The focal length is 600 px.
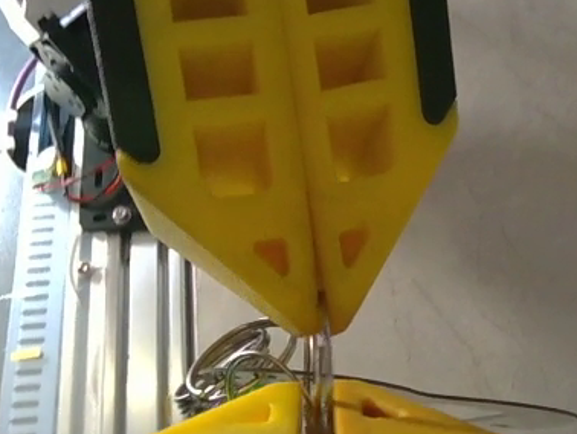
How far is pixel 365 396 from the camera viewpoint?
8.5 cm

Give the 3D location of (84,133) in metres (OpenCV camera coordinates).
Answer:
(-0.171, -0.070, 0.505)

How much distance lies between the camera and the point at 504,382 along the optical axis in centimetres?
43.1

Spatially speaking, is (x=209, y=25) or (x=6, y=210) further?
(x=6, y=210)

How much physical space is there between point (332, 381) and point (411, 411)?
0.013 meters

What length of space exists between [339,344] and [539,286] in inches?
6.36

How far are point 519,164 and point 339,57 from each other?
45.5 centimetres

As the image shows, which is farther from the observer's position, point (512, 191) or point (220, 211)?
point (512, 191)

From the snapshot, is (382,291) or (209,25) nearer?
(209,25)

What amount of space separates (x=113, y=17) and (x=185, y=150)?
20mm

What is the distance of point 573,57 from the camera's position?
54.3 cm

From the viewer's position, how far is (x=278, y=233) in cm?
8.6

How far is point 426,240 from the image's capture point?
0.474 meters

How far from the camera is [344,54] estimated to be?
87 millimetres

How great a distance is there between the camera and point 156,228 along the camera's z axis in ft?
0.298

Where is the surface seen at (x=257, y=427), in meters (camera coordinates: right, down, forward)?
(-0.004, 0.027, 0.077)

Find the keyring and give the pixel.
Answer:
[318,361]

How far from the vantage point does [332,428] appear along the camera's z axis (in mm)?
78
